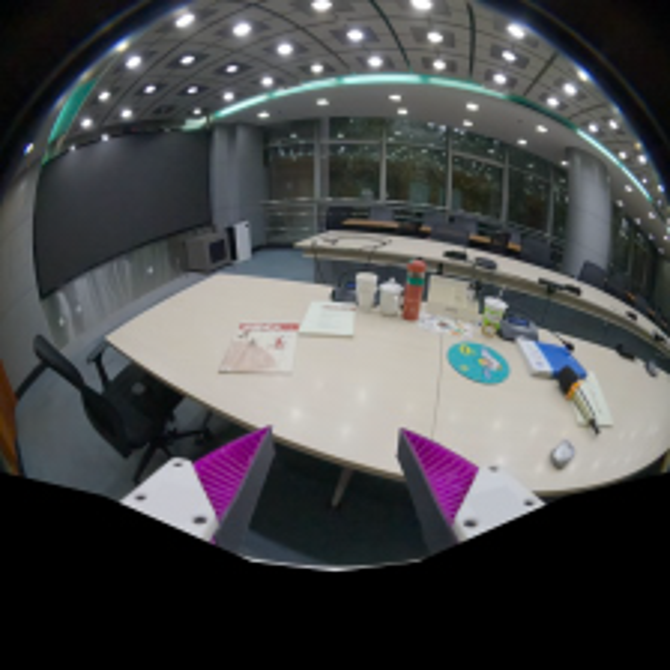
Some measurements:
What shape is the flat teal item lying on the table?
Round, like a disc.
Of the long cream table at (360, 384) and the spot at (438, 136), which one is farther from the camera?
spot at (438, 136)
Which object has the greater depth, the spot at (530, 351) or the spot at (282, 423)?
spot at (530, 351)
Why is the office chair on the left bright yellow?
It isn't yellow; it's black.
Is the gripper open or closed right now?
The gripper is open, with a wide gap between its two fingers.
